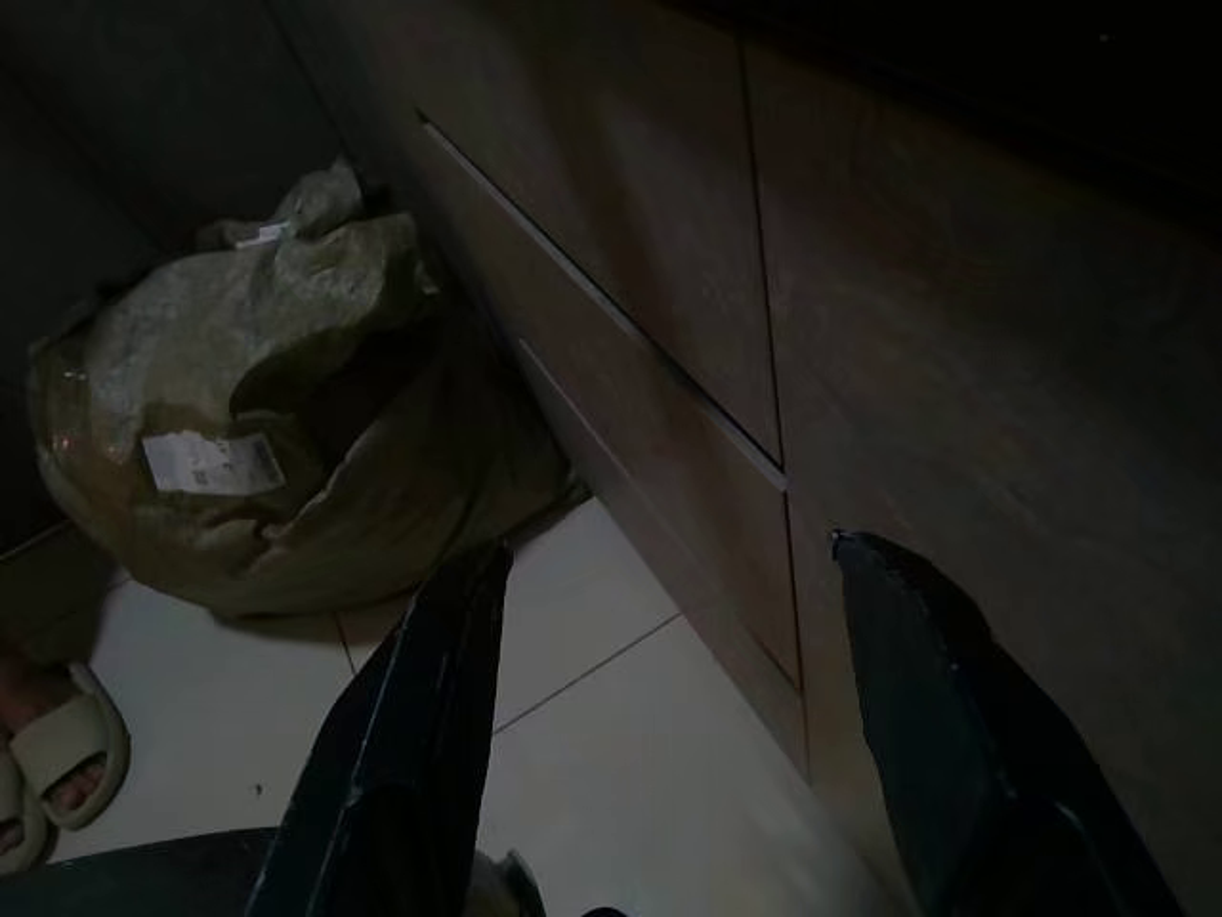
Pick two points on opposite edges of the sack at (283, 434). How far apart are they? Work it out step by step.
True size ≈ 45.5 cm
Opposite edges: (178, 258), (382, 599)
Size in the image = √((382 - 178)² + (599 - 258)²) = 397 px
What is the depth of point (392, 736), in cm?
7.2
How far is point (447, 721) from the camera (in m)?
0.08
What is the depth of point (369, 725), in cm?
7.3
